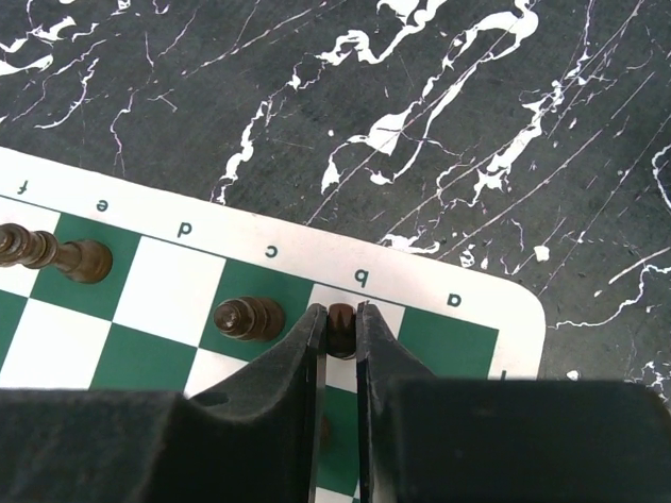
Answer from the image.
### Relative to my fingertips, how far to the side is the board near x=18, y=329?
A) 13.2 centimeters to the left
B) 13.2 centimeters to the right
A) 13.2 centimeters to the left

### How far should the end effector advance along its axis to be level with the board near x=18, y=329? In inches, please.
0.6 inches

